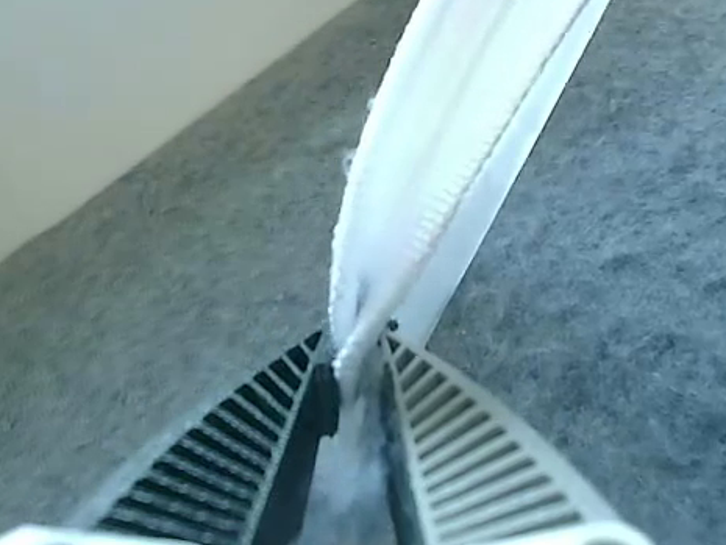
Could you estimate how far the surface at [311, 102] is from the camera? 43.8 cm
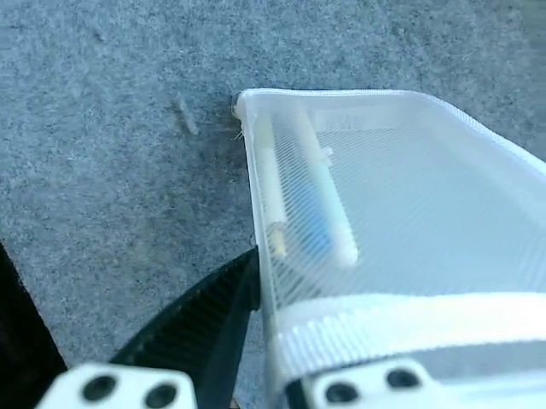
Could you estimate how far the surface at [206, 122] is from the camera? 26.2 cm
